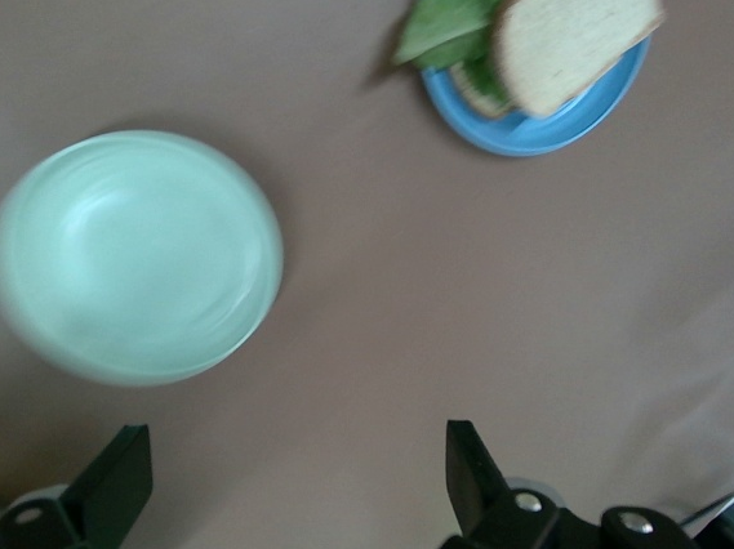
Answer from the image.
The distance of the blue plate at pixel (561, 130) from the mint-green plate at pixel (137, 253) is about 371 mm.
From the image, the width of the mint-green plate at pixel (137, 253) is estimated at 229 mm.
